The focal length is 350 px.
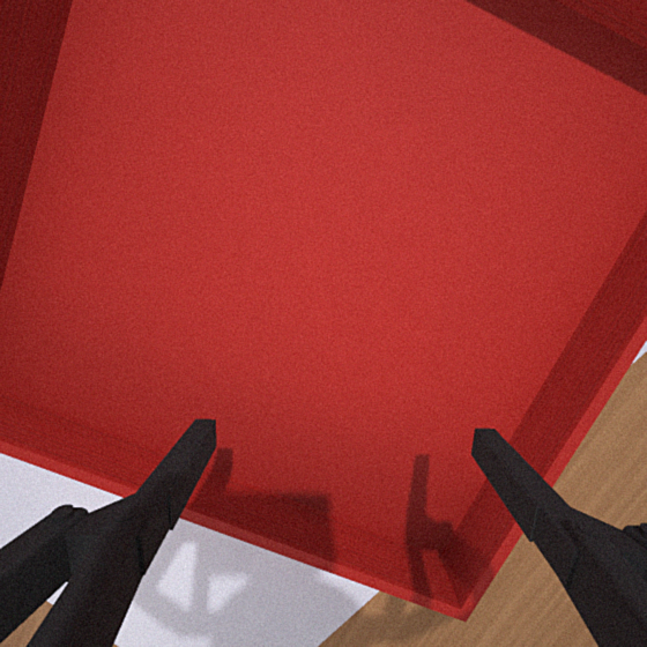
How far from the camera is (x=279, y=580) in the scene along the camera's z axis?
228 mm

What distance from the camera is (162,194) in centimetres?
17.6

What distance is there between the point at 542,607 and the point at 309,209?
0.293 metres

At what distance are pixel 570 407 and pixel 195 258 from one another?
0.202m

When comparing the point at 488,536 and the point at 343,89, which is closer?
the point at 343,89

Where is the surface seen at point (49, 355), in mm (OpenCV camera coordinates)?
(-151, 17, 194)

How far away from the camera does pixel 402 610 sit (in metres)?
0.233

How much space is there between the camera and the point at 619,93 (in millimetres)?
167

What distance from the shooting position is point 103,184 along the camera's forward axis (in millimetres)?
175

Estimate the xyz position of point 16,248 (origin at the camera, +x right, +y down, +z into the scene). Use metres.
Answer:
(-0.158, -0.038, 0.182)

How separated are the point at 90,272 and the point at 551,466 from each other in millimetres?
251

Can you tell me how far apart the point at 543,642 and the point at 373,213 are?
0.305 m

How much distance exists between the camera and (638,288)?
0.540ft

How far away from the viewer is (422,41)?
0.534 feet

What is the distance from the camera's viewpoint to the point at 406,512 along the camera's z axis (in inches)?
8.42

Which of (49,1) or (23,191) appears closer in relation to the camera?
(49,1)
